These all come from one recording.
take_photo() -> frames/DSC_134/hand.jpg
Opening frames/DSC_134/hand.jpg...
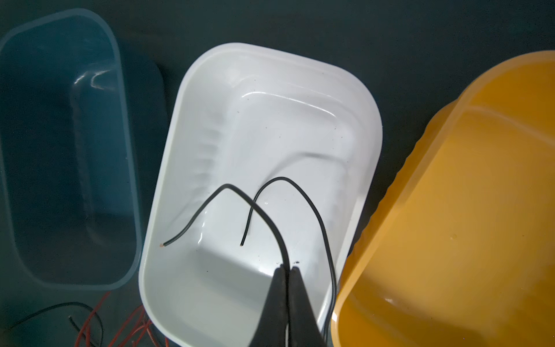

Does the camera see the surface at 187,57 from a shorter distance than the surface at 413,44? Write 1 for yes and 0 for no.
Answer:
0
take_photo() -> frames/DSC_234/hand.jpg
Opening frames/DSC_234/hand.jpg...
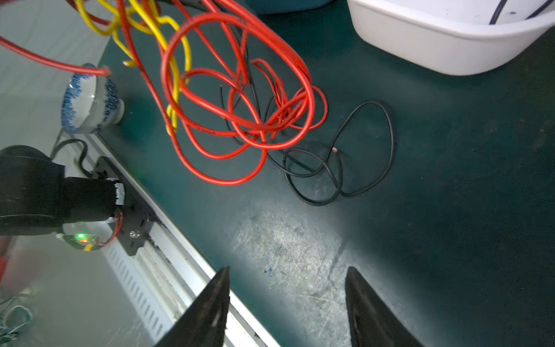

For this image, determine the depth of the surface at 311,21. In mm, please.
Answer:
roughly 233 millimeters
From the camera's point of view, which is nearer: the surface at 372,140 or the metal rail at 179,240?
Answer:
the surface at 372,140
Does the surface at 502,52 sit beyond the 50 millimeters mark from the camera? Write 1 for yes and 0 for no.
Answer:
1
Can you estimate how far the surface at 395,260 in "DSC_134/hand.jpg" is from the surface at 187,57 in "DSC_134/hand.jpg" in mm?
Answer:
roughly 305 millimeters
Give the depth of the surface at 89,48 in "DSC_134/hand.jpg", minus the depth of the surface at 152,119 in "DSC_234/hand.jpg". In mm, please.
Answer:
-122 millimeters
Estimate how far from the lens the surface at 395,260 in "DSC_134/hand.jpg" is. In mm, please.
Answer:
roughly 191 millimeters
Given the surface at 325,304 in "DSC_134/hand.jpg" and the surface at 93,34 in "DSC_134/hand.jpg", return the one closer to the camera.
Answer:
the surface at 325,304 in "DSC_134/hand.jpg"
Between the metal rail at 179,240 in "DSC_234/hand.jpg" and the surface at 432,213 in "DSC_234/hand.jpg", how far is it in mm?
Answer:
roughly 295 millimeters
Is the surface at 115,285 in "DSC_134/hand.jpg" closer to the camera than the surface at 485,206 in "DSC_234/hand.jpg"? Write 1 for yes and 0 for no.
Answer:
0
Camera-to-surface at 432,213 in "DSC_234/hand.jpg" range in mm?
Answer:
roughly 159 millimeters
